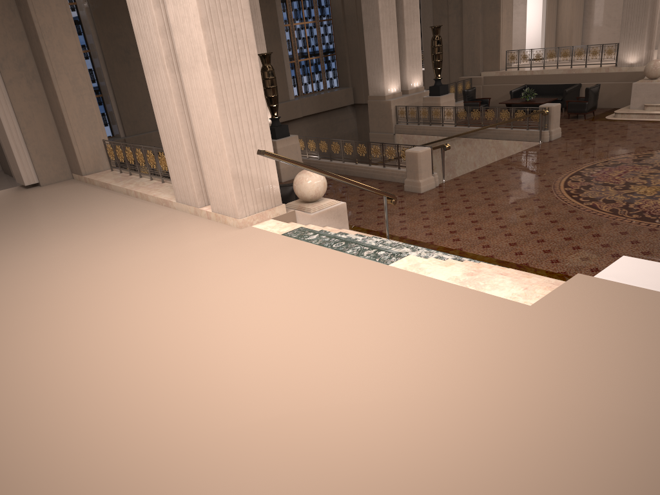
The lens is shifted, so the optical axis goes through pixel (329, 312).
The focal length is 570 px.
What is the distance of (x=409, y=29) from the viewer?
55.7 ft

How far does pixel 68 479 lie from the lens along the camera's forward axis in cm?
336

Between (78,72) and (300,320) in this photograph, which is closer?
(300,320)

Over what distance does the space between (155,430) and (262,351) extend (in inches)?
41.9

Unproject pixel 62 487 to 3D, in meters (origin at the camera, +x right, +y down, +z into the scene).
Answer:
(-1.56, 1.02, 3.30)

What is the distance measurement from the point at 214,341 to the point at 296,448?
5.30 ft

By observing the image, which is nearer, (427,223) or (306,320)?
(306,320)

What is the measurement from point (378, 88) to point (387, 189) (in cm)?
686

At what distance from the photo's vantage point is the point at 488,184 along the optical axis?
11235 millimetres

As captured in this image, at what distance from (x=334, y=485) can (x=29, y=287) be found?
4908 mm

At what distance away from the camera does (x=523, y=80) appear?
18485 mm

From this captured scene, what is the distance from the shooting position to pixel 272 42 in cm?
2155

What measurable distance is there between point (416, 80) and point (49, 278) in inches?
567

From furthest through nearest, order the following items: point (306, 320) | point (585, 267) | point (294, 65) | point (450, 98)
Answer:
point (294, 65) → point (450, 98) → point (585, 267) → point (306, 320)

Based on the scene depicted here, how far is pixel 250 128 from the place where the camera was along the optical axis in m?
7.05

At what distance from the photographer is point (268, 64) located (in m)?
12.7

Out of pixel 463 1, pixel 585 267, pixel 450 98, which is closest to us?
pixel 585 267

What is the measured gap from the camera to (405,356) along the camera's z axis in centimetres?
412

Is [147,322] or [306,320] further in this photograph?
[147,322]

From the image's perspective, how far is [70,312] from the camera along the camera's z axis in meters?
5.58

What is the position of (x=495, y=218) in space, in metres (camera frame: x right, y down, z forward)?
(2.74, -1.55, 9.37)

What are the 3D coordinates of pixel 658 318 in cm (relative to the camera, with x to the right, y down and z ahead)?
(240, 4, 415)

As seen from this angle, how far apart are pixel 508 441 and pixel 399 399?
742 millimetres
